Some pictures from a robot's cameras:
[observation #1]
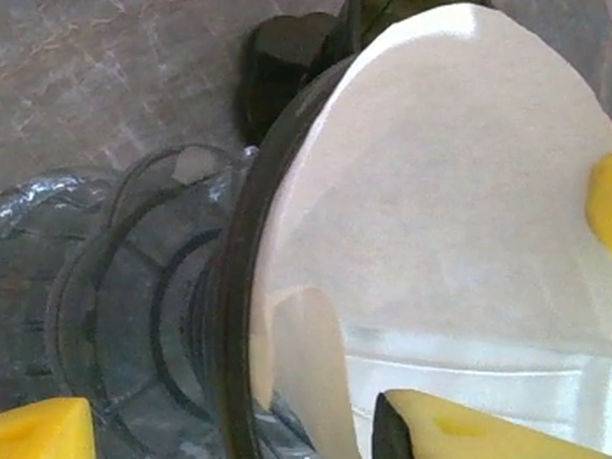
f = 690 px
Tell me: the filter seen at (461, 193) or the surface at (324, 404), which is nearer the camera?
the surface at (324, 404)
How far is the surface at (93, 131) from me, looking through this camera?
approximately 26.5 centimetres
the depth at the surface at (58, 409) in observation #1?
approximately 8.3 centimetres
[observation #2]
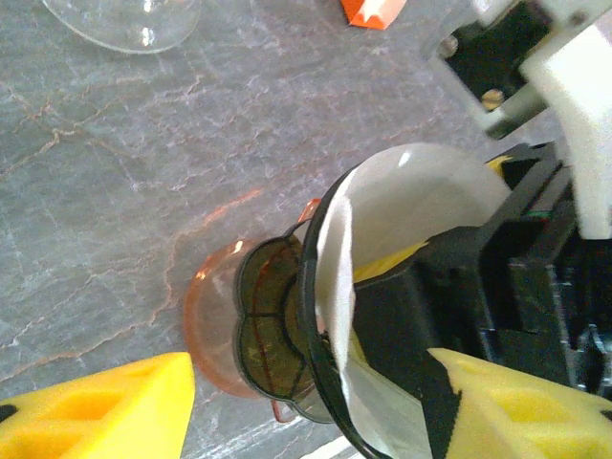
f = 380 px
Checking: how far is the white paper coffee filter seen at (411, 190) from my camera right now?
approximately 13.5 centimetres
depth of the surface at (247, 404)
approximately 24.8 centimetres
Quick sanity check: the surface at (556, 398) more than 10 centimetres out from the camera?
no
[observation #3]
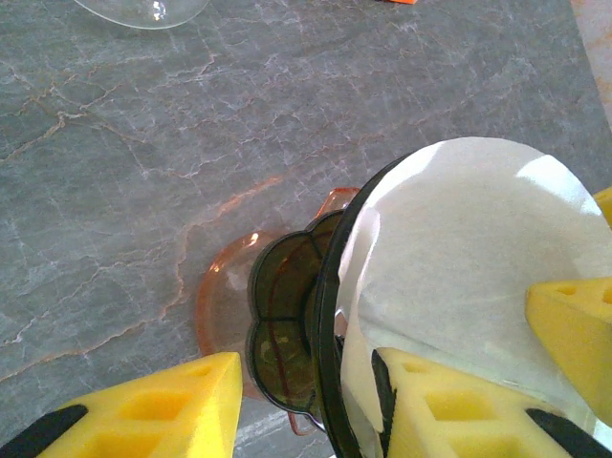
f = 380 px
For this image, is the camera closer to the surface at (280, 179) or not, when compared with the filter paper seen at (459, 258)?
no
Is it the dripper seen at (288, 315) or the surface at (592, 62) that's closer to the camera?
the dripper seen at (288, 315)
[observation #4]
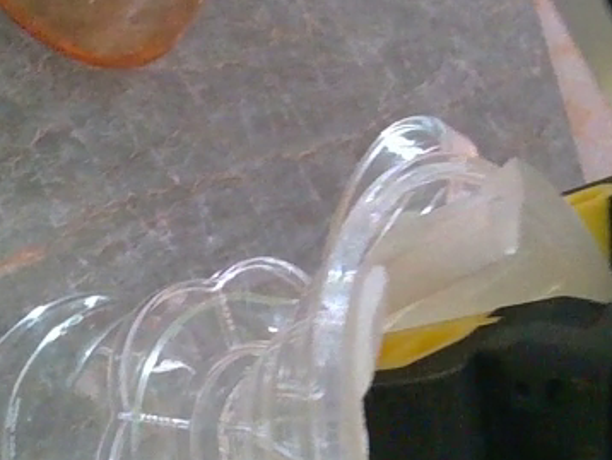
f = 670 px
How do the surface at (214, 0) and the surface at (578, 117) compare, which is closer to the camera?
the surface at (214, 0)
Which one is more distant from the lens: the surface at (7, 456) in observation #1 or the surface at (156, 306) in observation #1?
the surface at (156, 306) in observation #1
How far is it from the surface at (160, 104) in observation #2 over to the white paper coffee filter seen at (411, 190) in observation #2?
approximately 20.4 centimetres
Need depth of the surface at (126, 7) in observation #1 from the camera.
approximately 28.0 centimetres
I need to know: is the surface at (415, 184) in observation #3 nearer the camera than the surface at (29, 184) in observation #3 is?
yes
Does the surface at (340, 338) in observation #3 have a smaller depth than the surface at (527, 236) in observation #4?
yes
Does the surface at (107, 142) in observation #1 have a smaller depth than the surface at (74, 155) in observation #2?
no
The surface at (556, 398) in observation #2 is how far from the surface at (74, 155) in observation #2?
approximately 25.8 centimetres
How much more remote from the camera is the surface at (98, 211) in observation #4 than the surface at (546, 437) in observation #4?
approximately 17.2 centimetres
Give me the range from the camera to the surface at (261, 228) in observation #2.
approximately 28.2 centimetres
